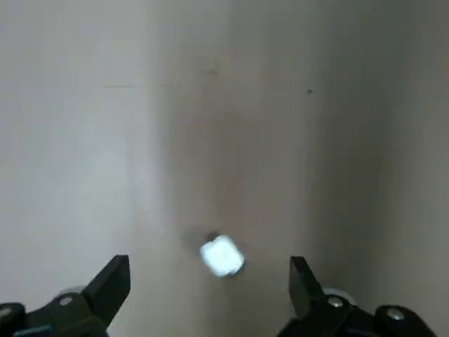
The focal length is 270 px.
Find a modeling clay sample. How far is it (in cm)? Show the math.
Location: (222, 256)
Edge pixels: (211, 242), (234, 273)
Apparent size = √((234 − 211)² + (273 − 242)²) = 39 px
Real size ≈ 4.3 cm
Distance from the camera = focal length × real size ÷ apparent size = 270 × 4.3 ÷ 39 = 29.8 cm
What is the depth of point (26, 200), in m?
0.279
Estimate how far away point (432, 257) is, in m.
0.331
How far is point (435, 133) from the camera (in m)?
0.291
